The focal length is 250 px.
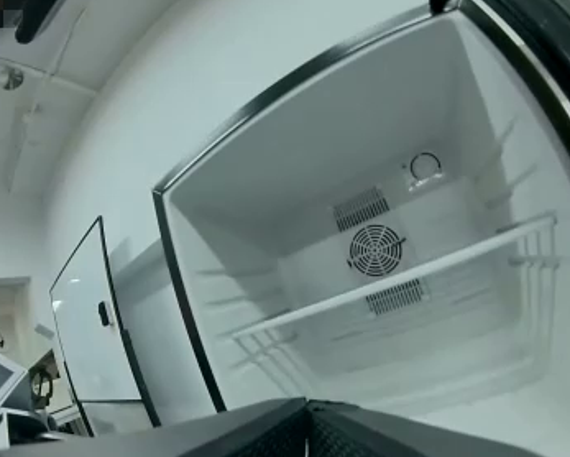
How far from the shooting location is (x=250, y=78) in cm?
91.0

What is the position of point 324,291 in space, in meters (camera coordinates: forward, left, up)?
(0.399, -0.066, -0.105)

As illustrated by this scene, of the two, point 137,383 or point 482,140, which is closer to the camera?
point 482,140

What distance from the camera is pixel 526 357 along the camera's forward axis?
229 millimetres

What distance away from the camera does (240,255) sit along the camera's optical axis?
1.206 ft

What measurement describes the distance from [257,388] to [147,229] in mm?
1055

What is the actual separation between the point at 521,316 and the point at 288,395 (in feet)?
1.16

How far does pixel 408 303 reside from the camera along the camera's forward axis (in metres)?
0.34

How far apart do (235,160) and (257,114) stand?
0.206 ft

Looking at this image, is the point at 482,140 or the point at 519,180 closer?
the point at 519,180

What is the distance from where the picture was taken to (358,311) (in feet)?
1.22

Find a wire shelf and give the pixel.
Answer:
[403, 276]

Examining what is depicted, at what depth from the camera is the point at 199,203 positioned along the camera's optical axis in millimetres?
328

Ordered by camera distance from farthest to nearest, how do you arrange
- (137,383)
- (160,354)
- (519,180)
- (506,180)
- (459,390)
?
1. (160,354)
2. (137,383)
3. (459,390)
4. (506,180)
5. (519,180)

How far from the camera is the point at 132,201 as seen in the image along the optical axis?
1202mm

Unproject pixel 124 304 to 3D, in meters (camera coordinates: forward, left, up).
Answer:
(1.454, 1.081, -0.466)

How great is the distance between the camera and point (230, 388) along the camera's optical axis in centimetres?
24.1

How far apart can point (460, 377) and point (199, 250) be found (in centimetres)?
42.0
